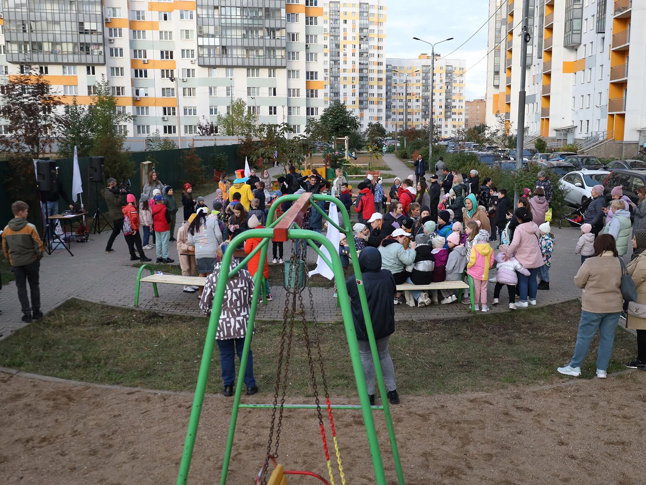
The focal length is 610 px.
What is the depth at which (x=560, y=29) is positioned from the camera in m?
60.6

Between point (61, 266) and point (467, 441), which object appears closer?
point (467, 441)

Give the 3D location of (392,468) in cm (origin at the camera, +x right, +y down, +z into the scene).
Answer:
(63, 205, 552)

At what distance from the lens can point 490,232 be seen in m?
17.1

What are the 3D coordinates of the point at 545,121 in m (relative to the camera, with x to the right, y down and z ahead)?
(24.34, -13.22, 65.96)

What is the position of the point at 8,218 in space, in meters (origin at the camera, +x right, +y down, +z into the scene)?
(-8.51, -0.65, 16.75)

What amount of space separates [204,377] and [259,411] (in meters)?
3.53

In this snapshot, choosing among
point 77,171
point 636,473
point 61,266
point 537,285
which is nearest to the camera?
point 636,473

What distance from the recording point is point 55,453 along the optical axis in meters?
5.87

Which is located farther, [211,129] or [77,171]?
[211,129]

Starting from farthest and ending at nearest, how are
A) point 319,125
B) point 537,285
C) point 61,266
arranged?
point 319,125, point 61,266, point 537,285

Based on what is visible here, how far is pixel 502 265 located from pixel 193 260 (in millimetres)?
5715

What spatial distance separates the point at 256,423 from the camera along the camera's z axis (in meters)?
6.51

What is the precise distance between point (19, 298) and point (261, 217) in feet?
15.3

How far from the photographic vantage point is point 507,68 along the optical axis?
78662 mm

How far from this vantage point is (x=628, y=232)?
11.2 m

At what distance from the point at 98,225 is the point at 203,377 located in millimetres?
16639

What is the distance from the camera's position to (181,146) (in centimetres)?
6047

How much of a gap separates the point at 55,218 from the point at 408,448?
1264 cm

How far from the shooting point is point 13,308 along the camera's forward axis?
34.6 feet

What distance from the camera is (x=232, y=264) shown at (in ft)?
24.9

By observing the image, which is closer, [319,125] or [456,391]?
[456,391]

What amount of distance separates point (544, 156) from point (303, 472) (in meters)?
37.9
